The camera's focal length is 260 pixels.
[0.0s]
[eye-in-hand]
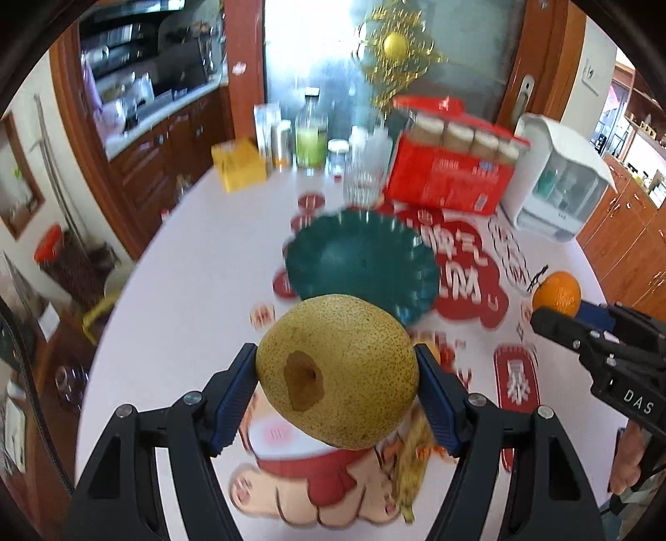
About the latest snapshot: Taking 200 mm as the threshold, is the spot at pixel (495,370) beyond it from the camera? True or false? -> True
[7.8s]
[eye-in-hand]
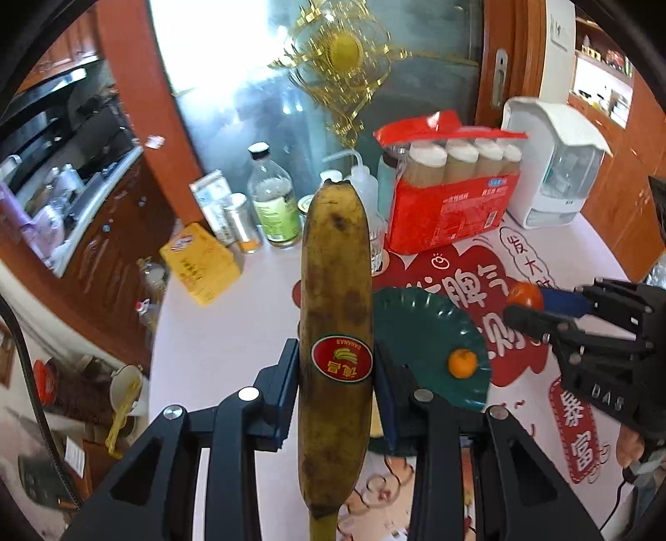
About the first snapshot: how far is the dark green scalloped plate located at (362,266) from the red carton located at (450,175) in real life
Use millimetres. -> 266 mm or so.
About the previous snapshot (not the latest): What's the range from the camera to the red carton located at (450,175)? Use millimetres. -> It's roughly 436 mm from the lens.
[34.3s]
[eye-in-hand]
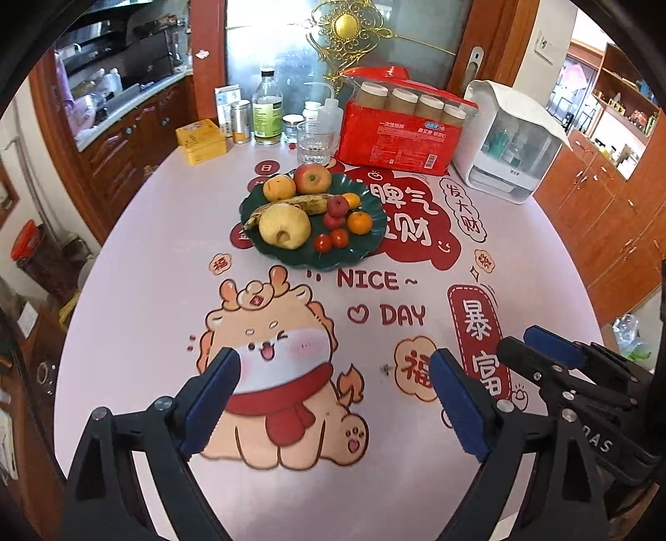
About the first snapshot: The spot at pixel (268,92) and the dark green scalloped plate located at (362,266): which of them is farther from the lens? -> The spot at pixel (268,92) is more distant.
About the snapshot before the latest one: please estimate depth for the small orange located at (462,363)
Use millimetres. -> Maybe 288 mm.
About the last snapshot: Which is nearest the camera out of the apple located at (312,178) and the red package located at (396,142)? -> The apple is closer to the camera.
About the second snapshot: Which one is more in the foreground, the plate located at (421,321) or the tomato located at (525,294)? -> That would be the tomato.
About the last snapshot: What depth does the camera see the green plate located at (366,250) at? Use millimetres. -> The green plate located at (366,250) sits about 376 mm away.
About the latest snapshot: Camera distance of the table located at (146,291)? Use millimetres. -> The depth is 315 mm.
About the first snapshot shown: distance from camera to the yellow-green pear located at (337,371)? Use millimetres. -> Approximately 85 mm.
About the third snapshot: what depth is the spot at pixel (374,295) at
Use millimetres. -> Around 360 mm.
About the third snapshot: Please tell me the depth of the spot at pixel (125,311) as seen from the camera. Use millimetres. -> 292 mm or so.
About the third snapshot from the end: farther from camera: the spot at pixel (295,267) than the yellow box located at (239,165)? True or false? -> False
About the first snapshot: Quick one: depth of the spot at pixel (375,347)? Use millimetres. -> 89 mm.
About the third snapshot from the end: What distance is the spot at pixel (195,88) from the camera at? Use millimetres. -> Around 1285 mm.
